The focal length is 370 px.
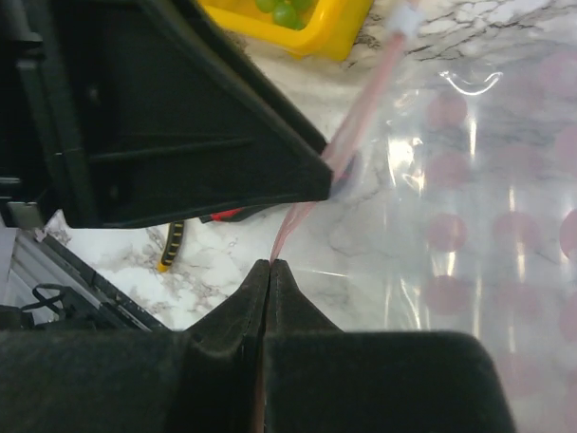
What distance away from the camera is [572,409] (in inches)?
7.82

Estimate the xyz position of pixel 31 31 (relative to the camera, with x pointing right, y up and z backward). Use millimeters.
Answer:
(-61, 44, -88)

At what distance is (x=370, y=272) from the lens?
269 mm

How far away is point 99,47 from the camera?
98 mm

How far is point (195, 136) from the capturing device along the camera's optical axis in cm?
11.5

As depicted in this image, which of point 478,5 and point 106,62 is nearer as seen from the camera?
point 106,62

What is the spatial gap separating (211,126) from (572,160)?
0.670 ft

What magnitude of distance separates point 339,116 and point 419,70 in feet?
0.216

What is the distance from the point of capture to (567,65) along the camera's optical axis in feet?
0.692

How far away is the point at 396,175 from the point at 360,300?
0.308ft

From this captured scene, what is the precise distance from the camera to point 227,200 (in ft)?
0.420

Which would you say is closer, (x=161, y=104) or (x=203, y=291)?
(x=161, y=104)

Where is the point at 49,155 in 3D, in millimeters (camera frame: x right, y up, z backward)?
(-63, 16, -98)

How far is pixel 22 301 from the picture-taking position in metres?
0.601

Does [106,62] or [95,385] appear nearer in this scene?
[95,385]

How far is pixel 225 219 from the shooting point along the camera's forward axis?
0.338 metres

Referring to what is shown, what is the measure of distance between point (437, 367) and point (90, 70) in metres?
0.107

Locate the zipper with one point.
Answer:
[362,113]
